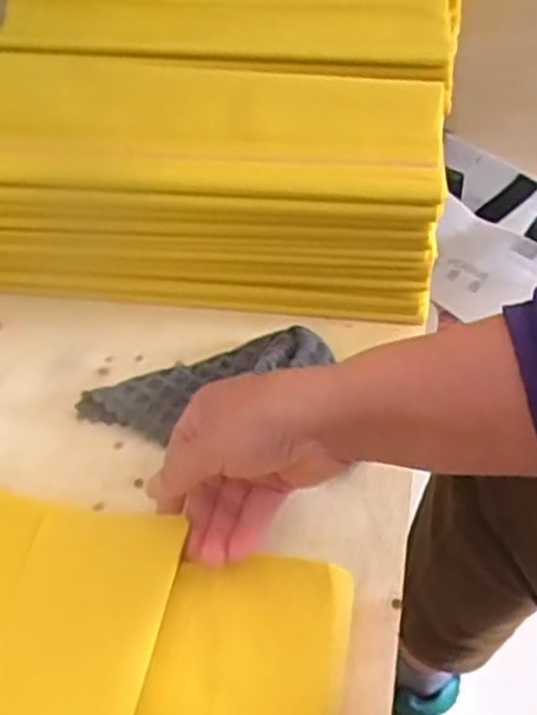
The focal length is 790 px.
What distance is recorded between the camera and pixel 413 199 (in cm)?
49.9

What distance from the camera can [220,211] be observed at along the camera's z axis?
1.727ft

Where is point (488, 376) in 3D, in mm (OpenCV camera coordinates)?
(97, 9, 352)

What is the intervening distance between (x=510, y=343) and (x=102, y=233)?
0.31m

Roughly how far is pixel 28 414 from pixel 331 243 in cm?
23.2

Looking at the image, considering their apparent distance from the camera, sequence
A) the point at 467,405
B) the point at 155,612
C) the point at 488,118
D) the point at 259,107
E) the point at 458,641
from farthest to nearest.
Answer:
the point at 488,118
the point at 458,641
the point at 259,107
the point at 155,612
the point at 467,405

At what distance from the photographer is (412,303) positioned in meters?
0.56

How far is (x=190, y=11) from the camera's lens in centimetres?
63.1

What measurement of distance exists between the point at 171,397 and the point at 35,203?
16.7 cm

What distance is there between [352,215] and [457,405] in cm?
19.4

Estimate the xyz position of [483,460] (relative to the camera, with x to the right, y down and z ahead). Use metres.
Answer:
(0.101, 0.048, 0.374)

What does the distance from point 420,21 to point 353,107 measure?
4.95 inches

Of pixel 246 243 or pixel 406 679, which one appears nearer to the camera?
pixel 246 243

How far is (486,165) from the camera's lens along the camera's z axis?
0.95 m

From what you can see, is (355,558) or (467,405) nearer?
(467,405)

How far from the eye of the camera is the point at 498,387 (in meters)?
0.35

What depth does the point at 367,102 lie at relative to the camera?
0.57 meters

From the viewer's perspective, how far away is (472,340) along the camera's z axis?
362 mm

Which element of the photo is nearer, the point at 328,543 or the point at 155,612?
the point at 155,612

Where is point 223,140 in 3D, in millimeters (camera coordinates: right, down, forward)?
(-31, -150, 550)

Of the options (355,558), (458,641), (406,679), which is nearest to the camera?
(355,558)

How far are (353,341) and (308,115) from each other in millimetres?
163

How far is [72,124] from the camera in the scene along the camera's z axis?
57.0 centimetres
